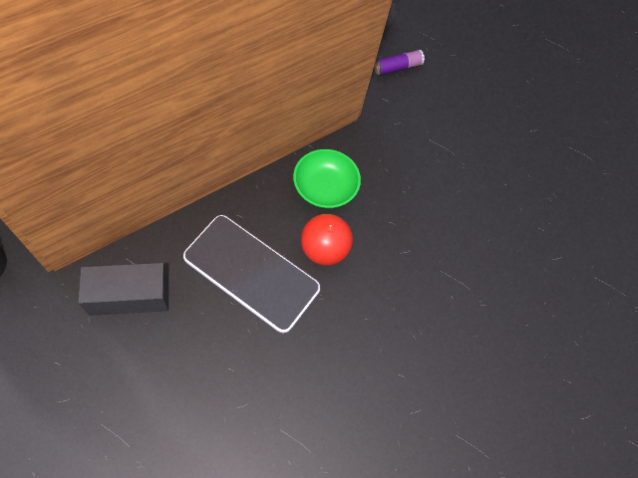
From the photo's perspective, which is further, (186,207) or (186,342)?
(186,207)

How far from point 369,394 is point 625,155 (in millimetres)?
499

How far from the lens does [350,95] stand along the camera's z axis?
0.746 m

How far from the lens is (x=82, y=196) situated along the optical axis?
591 mm

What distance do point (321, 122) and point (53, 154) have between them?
0.355 meters

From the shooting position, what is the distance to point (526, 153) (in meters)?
0.821

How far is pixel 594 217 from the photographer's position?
31.08 inches

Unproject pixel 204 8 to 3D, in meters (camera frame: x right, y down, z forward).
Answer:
(-0.094, -0.191, 0.477)

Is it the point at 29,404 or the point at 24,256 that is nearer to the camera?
the point at 29,404

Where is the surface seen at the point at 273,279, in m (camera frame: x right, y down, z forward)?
(-0.055, 0.048, 0.698)

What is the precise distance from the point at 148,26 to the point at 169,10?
22 millimetres

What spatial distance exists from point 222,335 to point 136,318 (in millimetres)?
103

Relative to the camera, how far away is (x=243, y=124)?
65.8 cm

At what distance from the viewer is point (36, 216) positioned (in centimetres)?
57.4

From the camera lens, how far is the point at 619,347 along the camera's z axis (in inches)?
28.27

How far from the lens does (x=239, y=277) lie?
0.695 m
